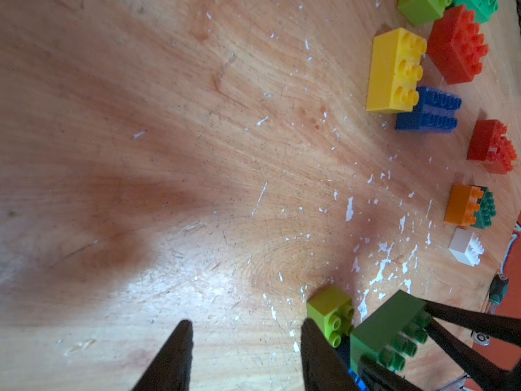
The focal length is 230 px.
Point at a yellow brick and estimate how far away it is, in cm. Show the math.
Position in the image: (399, 48)
Edges: (371, 67), (422, 73)
Apparent span = √((422 - 371)² + (73 - 67)²) = 51 px
Physical span ≈ 3.8 cm
Distance from the camera = focal length · physical span / apparent span = 230 · 3.8 / 51 = 17.1 cm
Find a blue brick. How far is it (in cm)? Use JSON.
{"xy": [432, 115], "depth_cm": 19.2}
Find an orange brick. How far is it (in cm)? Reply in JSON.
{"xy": [464, 196], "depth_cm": 29.0}
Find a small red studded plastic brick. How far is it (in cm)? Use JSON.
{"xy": [457, 48], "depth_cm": 19.9}
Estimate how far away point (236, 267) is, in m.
0.147
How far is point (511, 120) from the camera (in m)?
0.376
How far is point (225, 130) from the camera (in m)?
0.125
